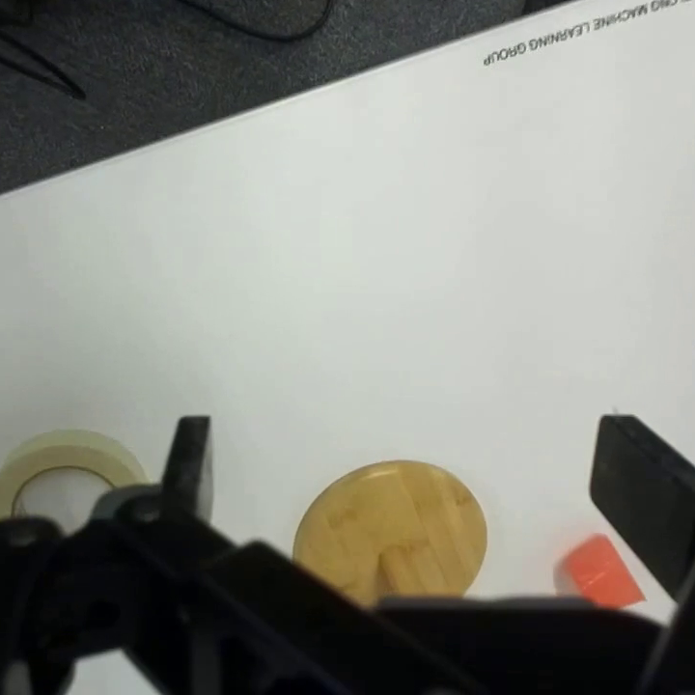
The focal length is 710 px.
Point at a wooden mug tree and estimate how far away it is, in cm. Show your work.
Position in the image: (391, 521)
Opposite edges: (294, 543), (486, 521)
Span in the image = √((486 - 294)² + (543 - 521)²) = 193 px
Physical span ≈ 16.1 cm
Depth = focal length × physical span / span in the image = 710 × 16.1 / 193 = 59.2 cm
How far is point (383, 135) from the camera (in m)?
0.482
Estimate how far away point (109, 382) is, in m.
0.520
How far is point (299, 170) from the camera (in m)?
0.484
